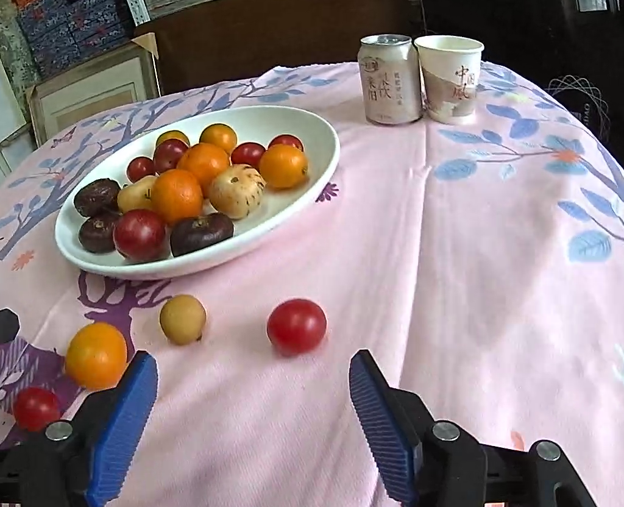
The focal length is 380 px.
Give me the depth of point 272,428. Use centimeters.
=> 16.2 centimeters or so.
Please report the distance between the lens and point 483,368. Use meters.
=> The camera is 0.163 meters from point 483,368.
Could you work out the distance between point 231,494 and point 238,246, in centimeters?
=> Best guess: 13.6 centimeters.
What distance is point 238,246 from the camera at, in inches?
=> Somewhere near 8.5 inches.
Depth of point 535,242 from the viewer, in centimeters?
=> 21.1 centimeters.
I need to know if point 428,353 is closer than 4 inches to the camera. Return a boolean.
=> false
